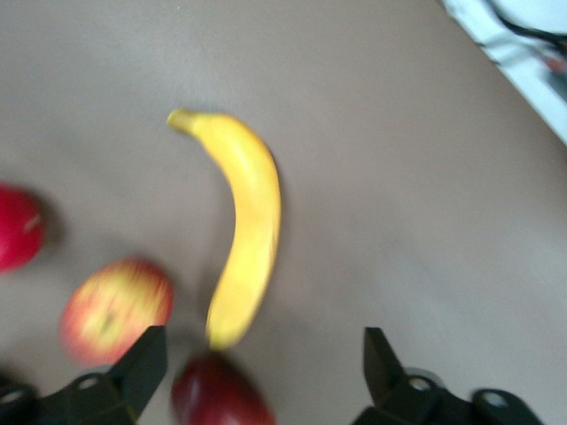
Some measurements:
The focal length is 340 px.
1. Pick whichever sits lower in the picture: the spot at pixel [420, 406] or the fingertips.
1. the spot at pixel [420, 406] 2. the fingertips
1.
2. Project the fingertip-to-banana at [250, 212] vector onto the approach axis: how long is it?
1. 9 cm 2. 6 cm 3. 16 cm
1.
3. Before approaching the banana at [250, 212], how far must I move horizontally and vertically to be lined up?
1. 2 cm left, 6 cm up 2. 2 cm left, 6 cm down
1.
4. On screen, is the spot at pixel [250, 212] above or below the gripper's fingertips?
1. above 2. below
1.
